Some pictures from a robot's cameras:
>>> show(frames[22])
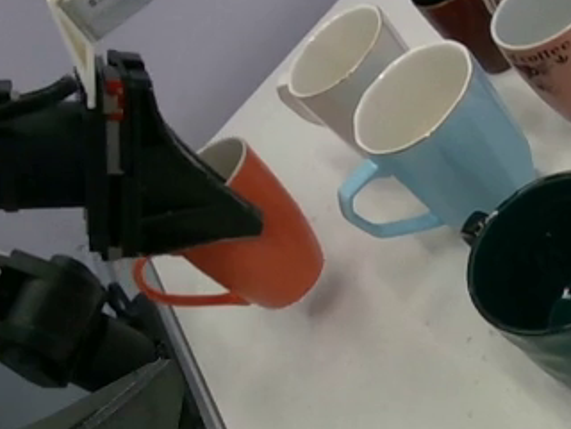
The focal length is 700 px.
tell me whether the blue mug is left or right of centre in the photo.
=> Right.
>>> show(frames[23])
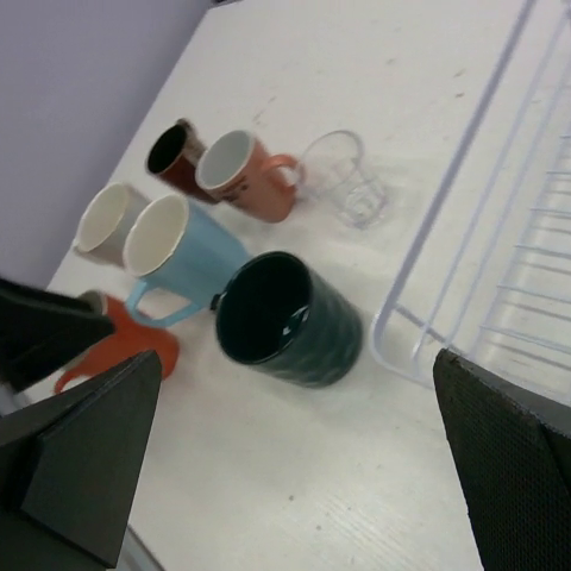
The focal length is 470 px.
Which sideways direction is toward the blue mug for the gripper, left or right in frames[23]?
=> Left.
